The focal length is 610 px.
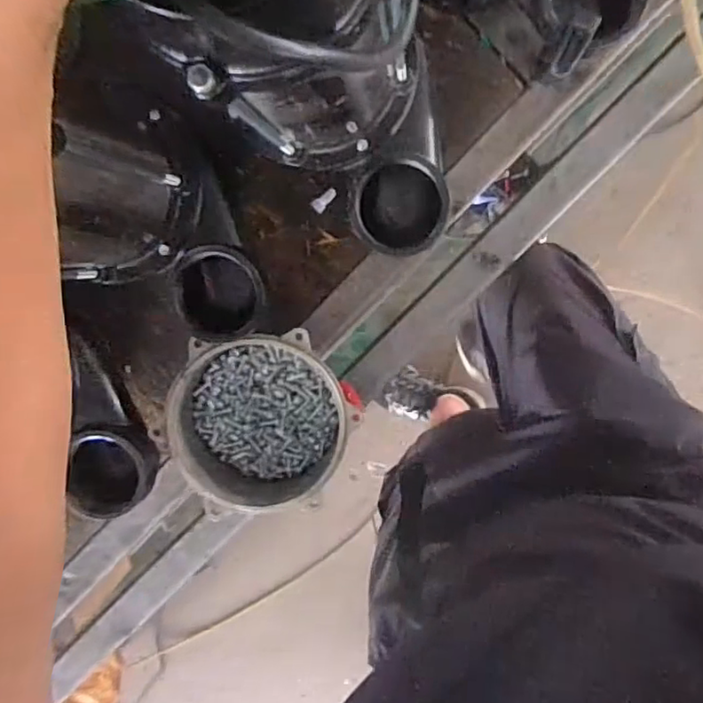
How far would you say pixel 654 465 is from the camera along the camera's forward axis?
49.3 cm

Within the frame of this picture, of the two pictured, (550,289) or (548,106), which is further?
(550,289)

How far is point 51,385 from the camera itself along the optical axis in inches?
8.08

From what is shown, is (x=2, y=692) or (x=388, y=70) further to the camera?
(x=388, y=70)

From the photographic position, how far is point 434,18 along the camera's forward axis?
1.670 feet

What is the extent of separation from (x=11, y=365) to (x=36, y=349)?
0.01 metres

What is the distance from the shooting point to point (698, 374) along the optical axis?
1580 mm

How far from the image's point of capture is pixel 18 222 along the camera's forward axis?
169mm

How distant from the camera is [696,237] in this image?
143.9 cm

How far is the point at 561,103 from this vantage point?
524mm

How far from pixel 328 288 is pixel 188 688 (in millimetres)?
1399

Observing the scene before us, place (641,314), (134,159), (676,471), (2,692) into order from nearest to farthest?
(2,692)
(134,159)
(676,471)
(641,314)

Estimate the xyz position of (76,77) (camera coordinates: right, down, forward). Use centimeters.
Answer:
(-17.5, -17.6, 40.4)

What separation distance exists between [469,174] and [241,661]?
148.3 centimetres

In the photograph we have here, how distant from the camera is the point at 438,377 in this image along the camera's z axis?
1409mm

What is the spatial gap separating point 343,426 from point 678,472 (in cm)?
28.1

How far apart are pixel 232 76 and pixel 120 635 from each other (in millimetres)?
605

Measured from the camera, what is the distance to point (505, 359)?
0.63 m

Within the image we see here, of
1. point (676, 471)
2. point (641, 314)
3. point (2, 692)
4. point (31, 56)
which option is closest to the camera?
point (31, 56)

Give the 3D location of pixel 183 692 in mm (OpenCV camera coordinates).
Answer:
(-422, 865, 1558)

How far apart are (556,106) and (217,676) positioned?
1.58 m

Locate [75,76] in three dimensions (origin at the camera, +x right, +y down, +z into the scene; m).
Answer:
(-0.176, -0.176, 0.403)
